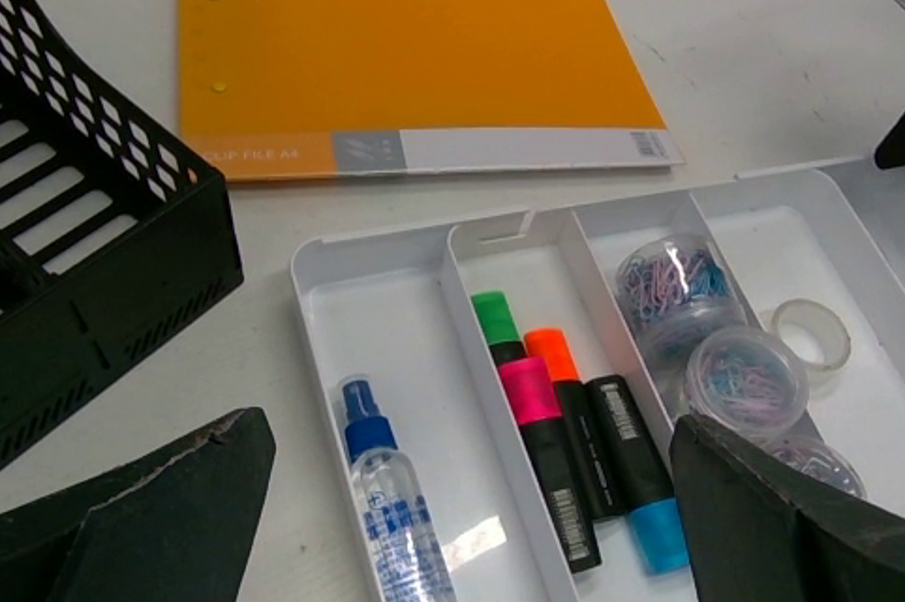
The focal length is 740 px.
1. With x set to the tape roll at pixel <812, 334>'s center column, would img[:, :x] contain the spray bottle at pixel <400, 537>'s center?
Yes.
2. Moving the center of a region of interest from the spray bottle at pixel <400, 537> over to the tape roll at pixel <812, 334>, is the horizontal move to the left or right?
Right.
